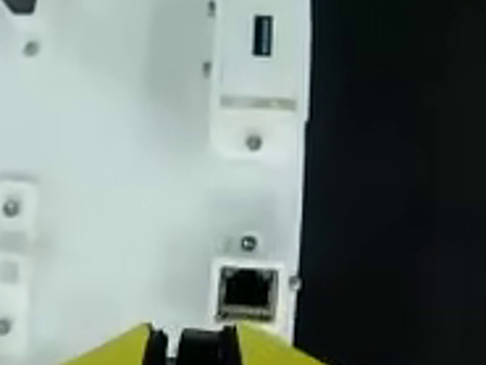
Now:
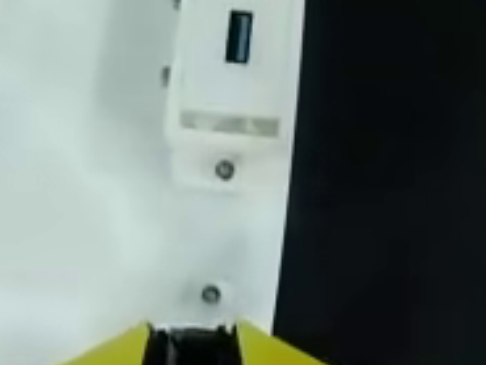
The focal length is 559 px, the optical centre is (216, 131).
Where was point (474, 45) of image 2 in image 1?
[447, 37]
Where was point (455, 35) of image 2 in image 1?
[431, 29]
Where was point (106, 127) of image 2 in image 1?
[156, 114]
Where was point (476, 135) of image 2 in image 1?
[453, 108]
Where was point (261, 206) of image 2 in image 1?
[284, 169]
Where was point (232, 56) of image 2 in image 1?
[258, 50]
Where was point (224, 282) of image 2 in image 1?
[258, 232]
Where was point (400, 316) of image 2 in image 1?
[402, 258]
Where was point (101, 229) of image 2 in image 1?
[155, 197]
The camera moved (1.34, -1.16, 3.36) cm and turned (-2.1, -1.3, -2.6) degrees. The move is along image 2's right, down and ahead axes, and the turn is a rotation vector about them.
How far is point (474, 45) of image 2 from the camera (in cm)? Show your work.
In image 1: (447, 37)
Lens distortion: too large to triangulate
Estimated depth ≈ 14.6 cm
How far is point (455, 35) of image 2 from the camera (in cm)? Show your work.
In image 1: (431, 29)
Lens distortion: too large to triangulate
Estimated depth ≈ 14.7 cm
